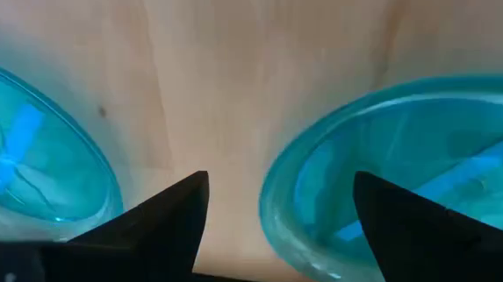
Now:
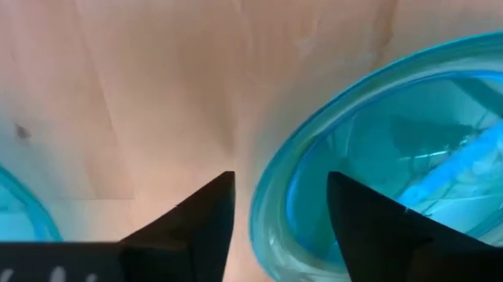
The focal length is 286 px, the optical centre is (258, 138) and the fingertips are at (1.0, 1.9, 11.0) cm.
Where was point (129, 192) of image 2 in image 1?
[170, 164]
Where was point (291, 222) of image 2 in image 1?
[298, 205]
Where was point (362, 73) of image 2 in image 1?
[363, 90]
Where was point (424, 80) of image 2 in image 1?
[423, 102]
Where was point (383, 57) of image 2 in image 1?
[382, 80]
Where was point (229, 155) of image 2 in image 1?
[250, 143]
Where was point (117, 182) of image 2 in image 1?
[163, 156]
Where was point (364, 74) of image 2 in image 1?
[365, 92]
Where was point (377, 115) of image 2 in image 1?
[375, 126]
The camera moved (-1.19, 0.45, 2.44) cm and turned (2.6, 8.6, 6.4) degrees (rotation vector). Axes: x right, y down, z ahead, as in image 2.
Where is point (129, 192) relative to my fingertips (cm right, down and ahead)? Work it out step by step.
Match in image 1: (170, 164)
Lens distortion: small
With the camera's turn undone = (170, 164) rotated by (-2.6, -8.6, -6.4) degrees = (124, 192)
Disparity in x = 124 − 129 = -5 px, too small to triangulate
Depth by eye ≈ 11.7 cm
Right of the camera = (x − centre x) × depth / focal length = (129 − 258) × 11.7 / 286 = -5.3 cm
Down from the camera = (y − centre y) × depth / focal length = (192 − 138) × 11.7 / 286 = 2.2 cm
Offset = (right, down, depth) − fingertips = (-5.3, 2.2, 11.7) − (1.0, 1.9, 11.0) = (-6.3, 0.3, 0.7) cm
Would closing now pinch that exact spot? no
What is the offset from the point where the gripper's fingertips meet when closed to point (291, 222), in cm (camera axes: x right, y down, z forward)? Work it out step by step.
Match in image 1: (298, 205)
Lens distortion: small
With the camera's turn undone = (298, 205) rotated by (-2.6, -8.6, -6.4) degrees = (263, 215)
Disparity in x = 263 − 291 = -28 px
Pixels from centre = 263 − 258 = 5 px
Depth = (focal length × move right − pixels from centre × move ahead) / disparity = (286 × (-1.19) − 5 × 2.44) / (-28) = (-340.34 − 12.2) / (-28) = -352.54 / (-28) = 12.6 cm
Right of the camera = (x − centre x) × depth / focal length = (291 − 258) × 12.6 / 286 = 1.5 cm
Down from the camera = (y − centre y) × depth / focal length = (222 − 138) × 12.6 / 286 = 3.7 cm
Offset = (right, down, depth) − fingertips = (1.5, 3.7, 12.6) − (1.0, 1.9, 11.0) = (0.5, 1.8, 1.6) cm
Would closing now pinch that exact spot? no
